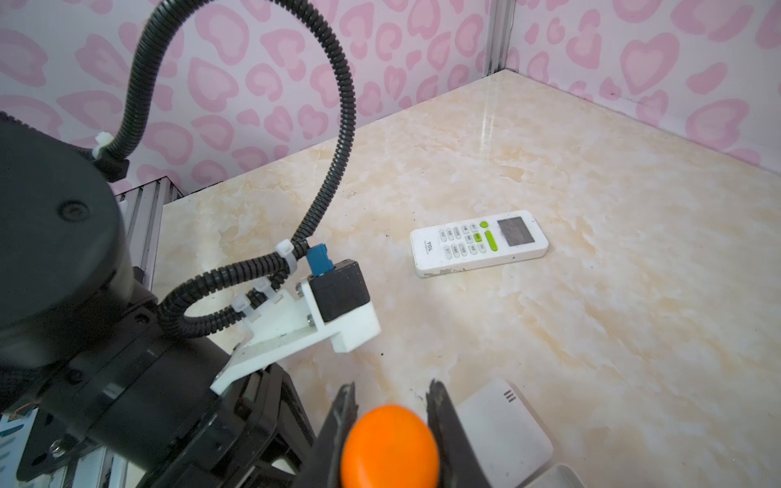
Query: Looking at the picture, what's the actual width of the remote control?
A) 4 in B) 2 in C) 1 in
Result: B
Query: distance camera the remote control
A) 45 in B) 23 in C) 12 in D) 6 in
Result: C
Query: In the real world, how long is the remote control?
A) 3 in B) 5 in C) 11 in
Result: B
